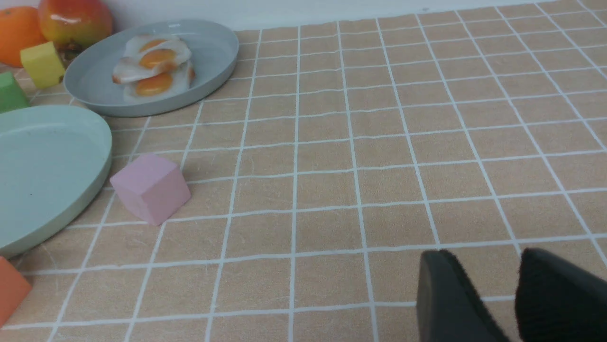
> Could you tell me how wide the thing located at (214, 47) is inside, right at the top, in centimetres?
17.7 cm
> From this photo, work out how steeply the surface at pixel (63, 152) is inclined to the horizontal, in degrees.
3 deg
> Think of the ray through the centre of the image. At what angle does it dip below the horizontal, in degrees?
42 deg
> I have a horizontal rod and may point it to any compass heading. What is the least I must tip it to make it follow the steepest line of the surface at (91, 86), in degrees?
12 deg
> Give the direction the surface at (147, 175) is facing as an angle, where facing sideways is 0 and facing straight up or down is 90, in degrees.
89 deg
